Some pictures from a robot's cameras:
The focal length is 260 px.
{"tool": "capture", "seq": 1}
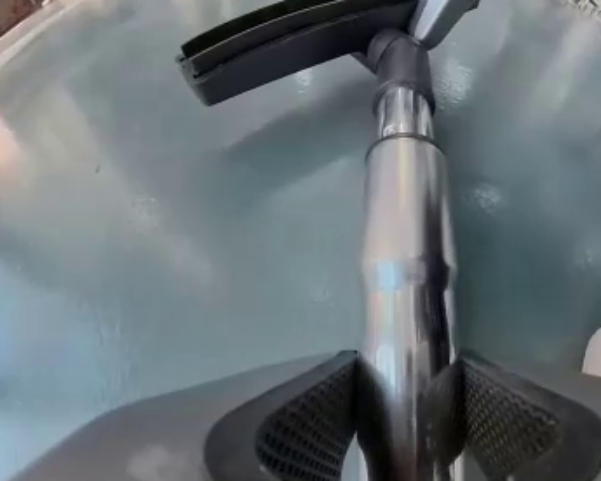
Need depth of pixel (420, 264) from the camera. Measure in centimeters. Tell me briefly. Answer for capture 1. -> It's roughly 9.1cm from the lens.
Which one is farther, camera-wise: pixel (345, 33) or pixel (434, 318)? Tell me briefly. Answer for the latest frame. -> The more distant is pixel (345, 33).
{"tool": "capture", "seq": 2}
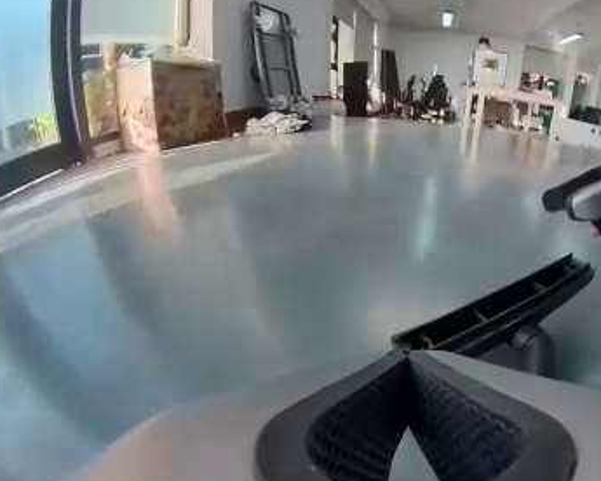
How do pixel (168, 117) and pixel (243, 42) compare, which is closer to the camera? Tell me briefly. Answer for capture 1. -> That's pixel (243, 42).
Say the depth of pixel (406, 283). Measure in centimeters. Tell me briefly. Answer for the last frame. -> That's 35.9cm.
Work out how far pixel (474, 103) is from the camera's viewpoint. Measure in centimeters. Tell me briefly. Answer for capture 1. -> It's 19.0cm away.
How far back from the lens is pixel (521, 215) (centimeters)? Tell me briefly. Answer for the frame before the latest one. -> Close to 13.7cm.
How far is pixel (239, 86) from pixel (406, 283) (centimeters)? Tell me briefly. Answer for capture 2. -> Best guess: 247.3cm.
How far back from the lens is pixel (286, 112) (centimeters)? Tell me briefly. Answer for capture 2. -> 239.8cm.
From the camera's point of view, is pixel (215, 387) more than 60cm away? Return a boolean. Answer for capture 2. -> False
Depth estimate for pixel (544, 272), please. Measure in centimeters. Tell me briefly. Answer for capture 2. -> About 21.6cm from the camera.
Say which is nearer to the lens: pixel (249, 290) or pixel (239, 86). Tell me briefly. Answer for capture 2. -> Pixel (249, 290) sits closer.
